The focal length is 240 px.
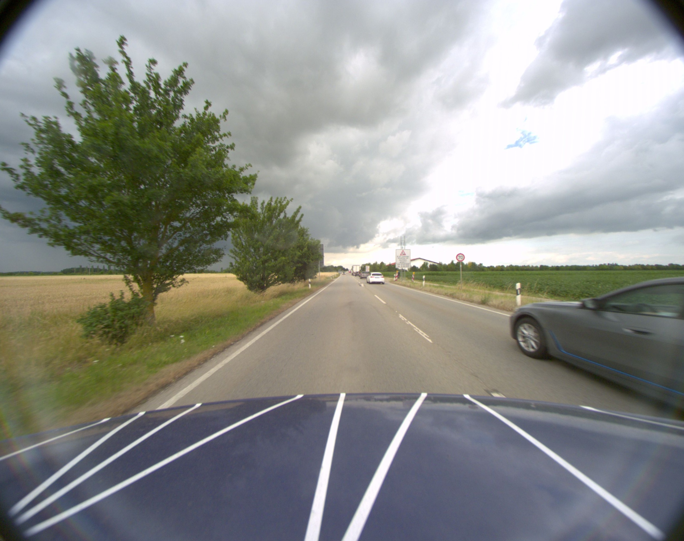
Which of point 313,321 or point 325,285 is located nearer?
point 313,321

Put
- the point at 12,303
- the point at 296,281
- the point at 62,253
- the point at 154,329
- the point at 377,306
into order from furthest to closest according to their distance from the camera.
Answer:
the point at 296,281 > the point at 12,303 > the point at 377,306 > the point at 154,329 > the point at 62,253

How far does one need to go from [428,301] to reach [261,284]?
9771 millimetres

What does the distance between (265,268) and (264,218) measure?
3084 mm

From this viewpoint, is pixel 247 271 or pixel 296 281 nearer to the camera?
pixel 247 271

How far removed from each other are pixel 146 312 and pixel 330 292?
13.5 meters

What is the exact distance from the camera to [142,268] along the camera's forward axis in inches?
265

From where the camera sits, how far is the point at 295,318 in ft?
28.5

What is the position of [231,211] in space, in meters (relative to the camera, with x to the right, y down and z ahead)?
(-2.77, -1.53, 5.94)

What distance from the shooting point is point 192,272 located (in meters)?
7.26

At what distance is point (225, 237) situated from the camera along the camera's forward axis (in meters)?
8.11

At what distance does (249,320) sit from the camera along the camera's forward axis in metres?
8.23

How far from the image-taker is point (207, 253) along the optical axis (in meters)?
7.93

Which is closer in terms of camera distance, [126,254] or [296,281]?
[126,254]

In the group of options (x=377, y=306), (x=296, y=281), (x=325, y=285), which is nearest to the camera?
(x=377, y=306)

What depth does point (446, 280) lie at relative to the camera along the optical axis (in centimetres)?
3215

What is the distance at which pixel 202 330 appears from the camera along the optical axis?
23.3 feet

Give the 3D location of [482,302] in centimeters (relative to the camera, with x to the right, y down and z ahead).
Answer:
(618, 129, 1067)

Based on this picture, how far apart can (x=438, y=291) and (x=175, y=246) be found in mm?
14863

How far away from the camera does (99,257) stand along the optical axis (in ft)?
18.6

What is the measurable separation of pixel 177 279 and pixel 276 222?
780 centimetres

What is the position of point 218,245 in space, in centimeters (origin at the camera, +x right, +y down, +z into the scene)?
(-471, -104, 905)

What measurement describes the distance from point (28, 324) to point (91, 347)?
817 cm
